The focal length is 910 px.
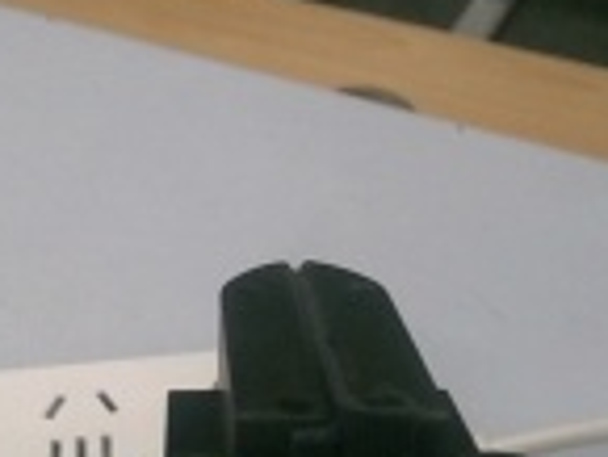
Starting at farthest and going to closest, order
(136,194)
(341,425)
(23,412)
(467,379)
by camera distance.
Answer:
(136,194), (467,379), (23,412), (341,425)

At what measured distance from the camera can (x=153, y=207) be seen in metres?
0.331

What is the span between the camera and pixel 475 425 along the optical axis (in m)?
0.273

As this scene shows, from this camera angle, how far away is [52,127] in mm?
362

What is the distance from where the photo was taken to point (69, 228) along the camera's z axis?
1.054 feet

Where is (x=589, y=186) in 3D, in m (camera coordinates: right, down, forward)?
(0.104, -0.015, 0.355)

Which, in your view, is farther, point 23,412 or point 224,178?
point 224,178

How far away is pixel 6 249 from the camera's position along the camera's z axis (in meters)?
0.311

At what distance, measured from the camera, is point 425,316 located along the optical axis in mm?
303

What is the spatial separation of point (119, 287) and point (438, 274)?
10.8cm

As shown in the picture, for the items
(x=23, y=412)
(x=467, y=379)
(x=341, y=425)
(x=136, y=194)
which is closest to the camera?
(x=341, y=425)

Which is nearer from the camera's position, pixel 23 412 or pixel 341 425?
pixel 341 425

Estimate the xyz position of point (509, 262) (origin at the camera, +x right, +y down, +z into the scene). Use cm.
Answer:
(6.9, 1.2, 32.3)

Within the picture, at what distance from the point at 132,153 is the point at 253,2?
15.1 cm

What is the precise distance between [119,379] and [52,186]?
0.398 ft

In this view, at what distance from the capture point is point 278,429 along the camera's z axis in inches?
3.10

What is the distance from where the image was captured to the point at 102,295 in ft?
0.982

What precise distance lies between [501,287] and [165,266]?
11.3cm

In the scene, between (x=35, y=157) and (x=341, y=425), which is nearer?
(x=341, y=425)

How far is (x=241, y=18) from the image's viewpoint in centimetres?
45.6

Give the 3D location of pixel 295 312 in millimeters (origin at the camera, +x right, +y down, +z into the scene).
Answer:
(-1, 10, 103)

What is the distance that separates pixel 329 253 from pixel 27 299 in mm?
105

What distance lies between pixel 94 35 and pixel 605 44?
1.289 m
